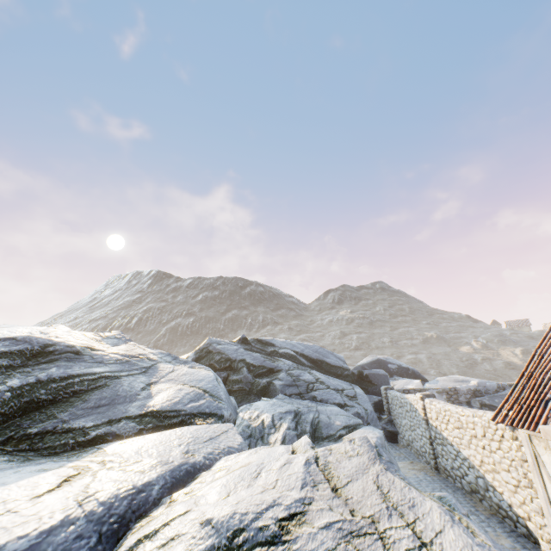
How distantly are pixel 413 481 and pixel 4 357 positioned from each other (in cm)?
1542

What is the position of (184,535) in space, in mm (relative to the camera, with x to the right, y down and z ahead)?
(-1041, 2985, 3158)

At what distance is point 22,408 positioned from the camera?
720 cm

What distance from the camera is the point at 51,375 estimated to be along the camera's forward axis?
8156 mm

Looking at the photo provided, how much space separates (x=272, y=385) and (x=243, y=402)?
199 cm

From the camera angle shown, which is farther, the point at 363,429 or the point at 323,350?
the point at 323,350

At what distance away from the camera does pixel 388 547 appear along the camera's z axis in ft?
8.63

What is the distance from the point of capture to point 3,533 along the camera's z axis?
3.25 meters

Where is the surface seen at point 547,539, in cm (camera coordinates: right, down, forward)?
(653, 633, 661)

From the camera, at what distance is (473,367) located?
52.1 meters

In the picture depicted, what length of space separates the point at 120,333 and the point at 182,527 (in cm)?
1379

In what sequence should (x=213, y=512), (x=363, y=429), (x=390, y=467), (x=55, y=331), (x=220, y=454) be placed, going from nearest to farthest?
(x=213, y=512) → (x=390, y=467) → (x=220, y=454) → (x=363, y=429) → (x=55, y=331)

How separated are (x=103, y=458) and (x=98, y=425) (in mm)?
1993

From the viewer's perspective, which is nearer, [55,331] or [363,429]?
[363,429]

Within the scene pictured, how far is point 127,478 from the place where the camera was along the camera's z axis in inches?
182

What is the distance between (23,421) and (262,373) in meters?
12.1

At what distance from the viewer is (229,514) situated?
316cm

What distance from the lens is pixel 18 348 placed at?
8672 mm

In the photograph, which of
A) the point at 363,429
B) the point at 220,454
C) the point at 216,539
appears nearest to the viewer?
the point at 216,539

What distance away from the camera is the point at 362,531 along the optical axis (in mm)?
2832

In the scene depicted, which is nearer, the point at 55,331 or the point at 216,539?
the point at 216,539

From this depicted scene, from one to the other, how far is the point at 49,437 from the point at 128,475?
3481mm

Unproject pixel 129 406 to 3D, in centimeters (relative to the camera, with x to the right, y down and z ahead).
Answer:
(-438, 394, 827)
